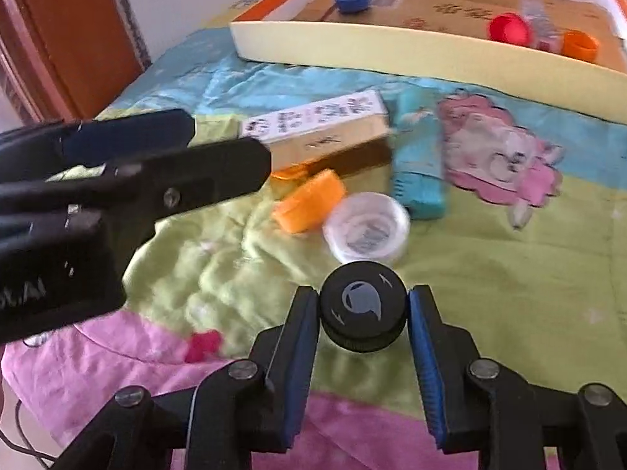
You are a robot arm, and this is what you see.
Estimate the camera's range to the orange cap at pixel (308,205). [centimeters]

14.8 centimeters

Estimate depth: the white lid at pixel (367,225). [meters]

0.147 meters

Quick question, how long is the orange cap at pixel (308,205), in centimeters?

3.1 centimeters

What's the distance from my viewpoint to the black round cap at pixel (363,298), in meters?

0.118 meters

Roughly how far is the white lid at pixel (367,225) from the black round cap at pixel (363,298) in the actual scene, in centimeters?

3.6 centimeters

